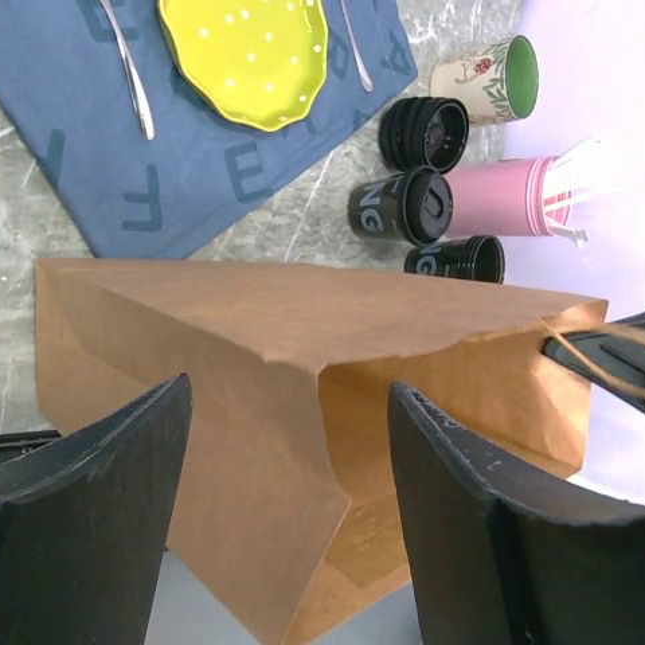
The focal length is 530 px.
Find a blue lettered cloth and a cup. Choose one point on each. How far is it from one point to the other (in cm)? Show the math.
Blue lettered cloth: at (141, 198), depth ≈ 44.5 cm
Cup: at (493, 79), depth ≈ 66.4 cm
Difference in the image plane ≈ 42.9 cm
Depth difference = 66.4 − 44.5 = 21.9 cm
Total distance = √(difference in the image plane² + depth difference²) = √(42.9² + 21.9²) = 48.2 cm
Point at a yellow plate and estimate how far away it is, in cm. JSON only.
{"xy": [251, 54], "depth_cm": 50.3}
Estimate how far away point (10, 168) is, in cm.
38.0
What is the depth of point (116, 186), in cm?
42.8
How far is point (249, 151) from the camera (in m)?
0.521
